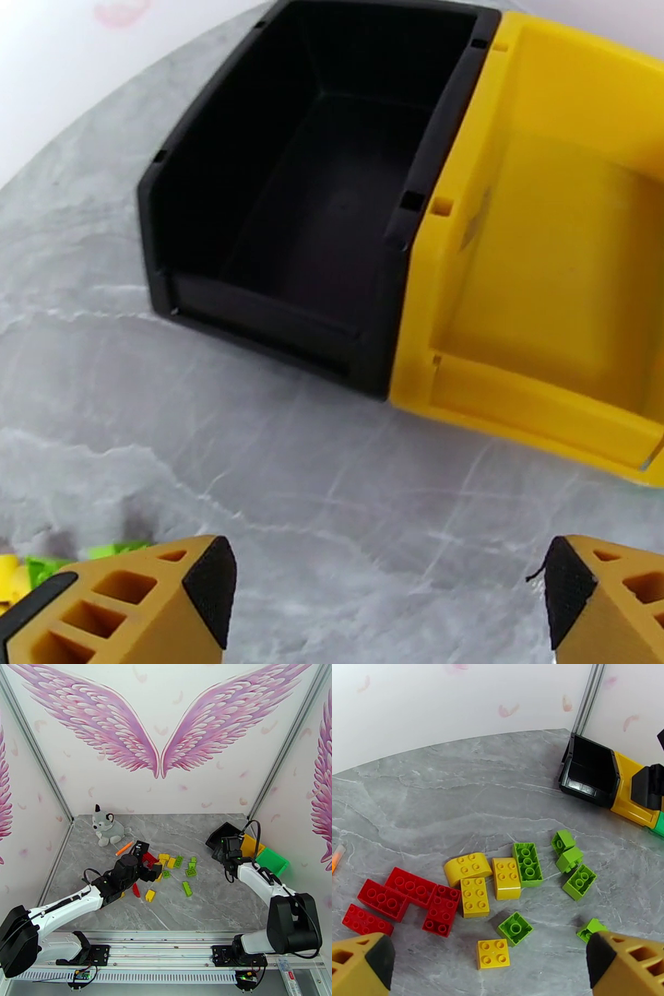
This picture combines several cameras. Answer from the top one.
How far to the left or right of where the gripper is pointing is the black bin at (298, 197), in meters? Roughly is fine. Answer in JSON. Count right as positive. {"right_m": -0.05}
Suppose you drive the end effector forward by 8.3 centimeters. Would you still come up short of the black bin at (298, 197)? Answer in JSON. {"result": true}
